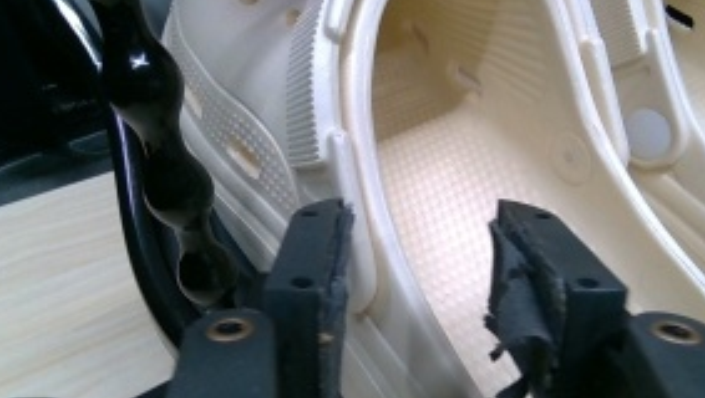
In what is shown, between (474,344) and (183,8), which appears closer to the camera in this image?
(474,344)

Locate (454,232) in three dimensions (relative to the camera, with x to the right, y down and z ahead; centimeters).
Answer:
(3.2, 1.1, 16.9)

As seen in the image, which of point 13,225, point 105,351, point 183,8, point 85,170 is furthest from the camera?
point 85,170

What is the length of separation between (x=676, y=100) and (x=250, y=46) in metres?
0.126

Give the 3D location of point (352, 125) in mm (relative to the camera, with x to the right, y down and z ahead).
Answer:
(0, -16, 117)

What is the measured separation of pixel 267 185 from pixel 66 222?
0.341 meters

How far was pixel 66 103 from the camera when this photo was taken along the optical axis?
65.68 inches

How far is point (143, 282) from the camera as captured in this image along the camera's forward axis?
0.609ft

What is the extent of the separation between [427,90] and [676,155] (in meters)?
0.087

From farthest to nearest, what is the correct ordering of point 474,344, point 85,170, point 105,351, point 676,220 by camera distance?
point 85,170 > point 105,351 > point 676,220 > point 474,344

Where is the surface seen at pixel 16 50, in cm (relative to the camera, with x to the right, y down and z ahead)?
(-88.2, -38.9, 146.9)

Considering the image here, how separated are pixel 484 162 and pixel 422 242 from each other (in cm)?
3.9

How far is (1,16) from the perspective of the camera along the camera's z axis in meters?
1.413

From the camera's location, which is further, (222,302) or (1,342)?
(1,342)

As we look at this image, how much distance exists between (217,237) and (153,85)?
0.048m

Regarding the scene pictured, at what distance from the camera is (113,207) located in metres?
0.439

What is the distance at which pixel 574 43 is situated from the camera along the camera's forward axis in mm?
148

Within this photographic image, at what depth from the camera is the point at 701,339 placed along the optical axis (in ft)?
0.219

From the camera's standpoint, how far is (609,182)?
0.153 metres

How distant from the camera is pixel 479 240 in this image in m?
0.167

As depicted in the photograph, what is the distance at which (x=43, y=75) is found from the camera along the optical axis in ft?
5.105

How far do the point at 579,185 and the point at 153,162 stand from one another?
0.120 m
